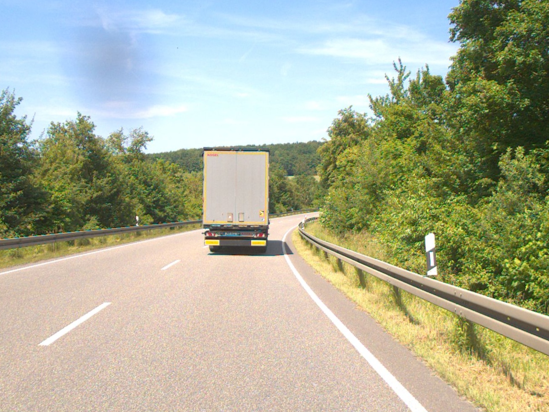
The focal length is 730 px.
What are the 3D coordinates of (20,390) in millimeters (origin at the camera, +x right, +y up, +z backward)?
(-2201, -1528, -6242)

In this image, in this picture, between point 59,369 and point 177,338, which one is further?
point 177,338

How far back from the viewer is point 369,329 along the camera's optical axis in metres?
10.1

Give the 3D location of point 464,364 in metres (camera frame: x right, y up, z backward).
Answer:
(1.91, -1.52, -7.40)

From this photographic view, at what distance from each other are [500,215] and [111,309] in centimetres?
752

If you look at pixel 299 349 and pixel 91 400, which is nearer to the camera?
pixel 91 400

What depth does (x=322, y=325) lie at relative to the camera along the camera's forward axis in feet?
33.9

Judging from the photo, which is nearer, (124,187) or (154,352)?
(154,352)

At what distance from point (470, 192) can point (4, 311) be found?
14590 millimetres

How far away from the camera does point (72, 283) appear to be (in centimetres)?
1623

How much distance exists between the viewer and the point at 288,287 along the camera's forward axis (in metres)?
16.0

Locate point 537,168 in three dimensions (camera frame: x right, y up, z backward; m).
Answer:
(5.34, 0.72, -15.05)

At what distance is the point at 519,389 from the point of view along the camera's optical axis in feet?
21.5

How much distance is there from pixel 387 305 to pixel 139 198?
50849 mm

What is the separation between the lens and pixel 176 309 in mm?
11893

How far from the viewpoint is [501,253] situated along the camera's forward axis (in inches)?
570

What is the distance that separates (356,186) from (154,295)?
75.9 ft

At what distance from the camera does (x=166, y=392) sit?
621 cm

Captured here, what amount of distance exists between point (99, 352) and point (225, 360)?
1463 mm

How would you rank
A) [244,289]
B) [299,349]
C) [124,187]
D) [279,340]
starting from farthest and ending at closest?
[124,187] > [244,289] > [279,340] > [299,349]

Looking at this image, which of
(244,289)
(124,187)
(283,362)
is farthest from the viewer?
(124,187)

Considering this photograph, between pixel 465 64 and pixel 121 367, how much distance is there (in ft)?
58.5

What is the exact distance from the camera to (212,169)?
27102 millimetres
